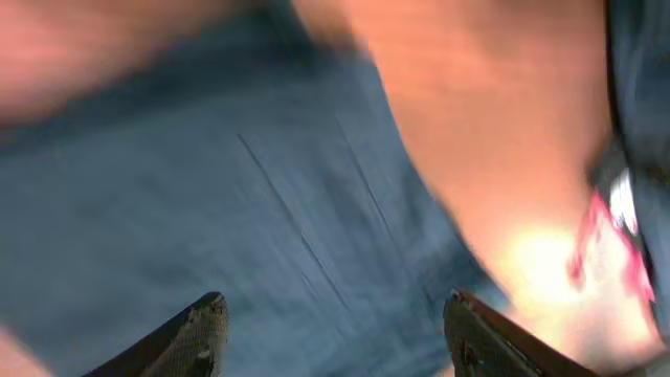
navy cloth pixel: (209, 199)
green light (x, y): Not in the image.
